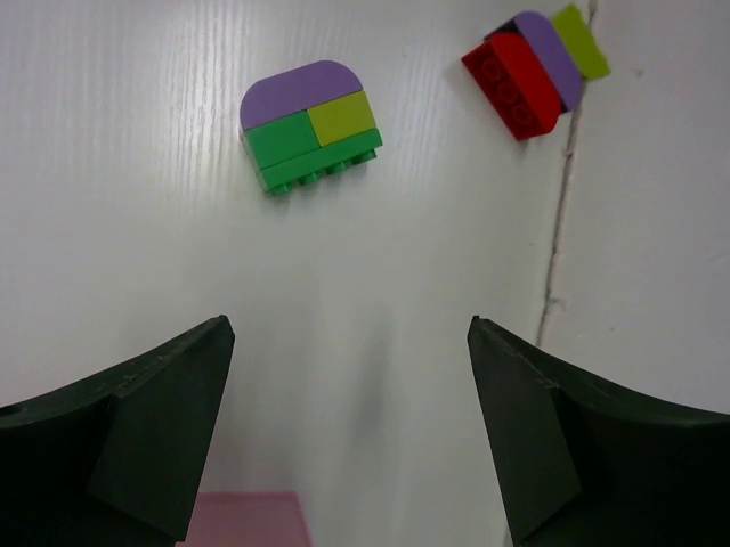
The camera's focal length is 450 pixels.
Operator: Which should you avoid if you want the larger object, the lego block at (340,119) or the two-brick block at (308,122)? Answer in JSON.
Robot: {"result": "the lego block"}
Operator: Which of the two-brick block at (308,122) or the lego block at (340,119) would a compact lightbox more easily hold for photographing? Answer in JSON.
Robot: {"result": "the lego block"}
